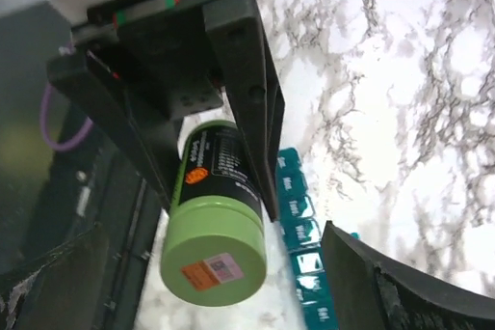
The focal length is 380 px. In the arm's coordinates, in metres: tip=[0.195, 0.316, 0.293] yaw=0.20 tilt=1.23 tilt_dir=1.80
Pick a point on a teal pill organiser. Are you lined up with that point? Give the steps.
Teal pill organiser: at (301, 244)
Where the gripper would land, going straight down: (216, 244)
Error right in the picture ~ 0.063 m
Error up in the picture ~ 0.049 m
Picture right, in the arm's axes = (cos(yaw), sin(yaw)) = (cos(0.20), sin(0.20)) = (0.980, 0.199)
Picture up, in the arm's axes = (-sin(yaw), cos(yaw)) = (-0.199, 0.980)
Move = error right * picture right + error up * picture up = 0.063 * (0.980, 0.199) + 0.049 * (-0.199, 0.980) = (0.052, 0.061) m
New position = tip + move = (0.195, 0.316) + (0.052, 0.061) = (0.247, 0.377) m
Length of the move = sqrt(0.052**2 + 0.061**2) = 0.080 m
Lined up (within 0.02 m)? 0.080 >= 0.02, so no
